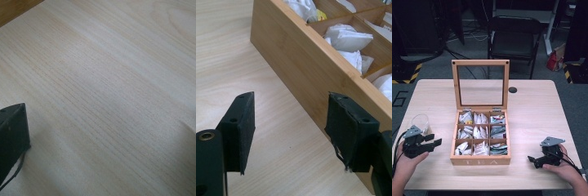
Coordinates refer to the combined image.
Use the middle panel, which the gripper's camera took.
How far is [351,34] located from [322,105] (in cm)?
7.8

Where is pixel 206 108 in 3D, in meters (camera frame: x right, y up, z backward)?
(-0.088, -0.010, -0.172)

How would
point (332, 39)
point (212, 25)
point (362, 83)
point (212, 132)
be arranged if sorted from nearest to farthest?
1. point (212, 132)
2. point (362, 83)
3. point (332, 39)
4. point (212, 25)

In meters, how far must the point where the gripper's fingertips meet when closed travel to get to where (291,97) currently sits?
0.094

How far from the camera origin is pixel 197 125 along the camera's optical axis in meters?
0.159

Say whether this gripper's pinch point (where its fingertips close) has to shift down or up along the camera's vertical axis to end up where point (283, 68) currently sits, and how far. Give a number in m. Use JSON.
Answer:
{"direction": "up", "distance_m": 0.041}

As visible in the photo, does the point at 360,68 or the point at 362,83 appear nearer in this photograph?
the point at 362,83

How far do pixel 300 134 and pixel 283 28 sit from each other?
110 millimetres

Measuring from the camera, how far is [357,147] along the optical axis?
0.078m

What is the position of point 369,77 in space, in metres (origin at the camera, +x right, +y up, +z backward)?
(0.060, 0.017, -0.149)

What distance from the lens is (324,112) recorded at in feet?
0.584

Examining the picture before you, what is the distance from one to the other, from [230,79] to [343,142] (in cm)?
15.5

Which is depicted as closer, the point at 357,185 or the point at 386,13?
the point at 357,185

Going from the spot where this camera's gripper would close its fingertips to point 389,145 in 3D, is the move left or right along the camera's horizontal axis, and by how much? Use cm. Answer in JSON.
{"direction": "right", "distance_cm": 3.6}

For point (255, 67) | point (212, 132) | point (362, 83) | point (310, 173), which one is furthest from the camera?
point (255, 67)

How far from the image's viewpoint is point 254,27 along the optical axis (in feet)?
0.734

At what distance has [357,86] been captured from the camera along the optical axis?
0.138 meters

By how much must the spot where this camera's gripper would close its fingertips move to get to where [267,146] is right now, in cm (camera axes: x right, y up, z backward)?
(-2.4, -3.9, -5.3)

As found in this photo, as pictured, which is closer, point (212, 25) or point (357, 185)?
point (357, 185)

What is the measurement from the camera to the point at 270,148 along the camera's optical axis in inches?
6.57

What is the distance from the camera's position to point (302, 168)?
16.5 cm

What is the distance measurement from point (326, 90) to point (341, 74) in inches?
0.94

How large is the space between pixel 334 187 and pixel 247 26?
0.240 meters

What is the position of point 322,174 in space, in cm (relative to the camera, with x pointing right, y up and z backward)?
(2.6, -7.1, -16.7)

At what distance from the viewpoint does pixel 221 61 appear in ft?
0.692

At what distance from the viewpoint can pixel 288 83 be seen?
0.210 meters

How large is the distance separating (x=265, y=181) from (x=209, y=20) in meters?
0.235
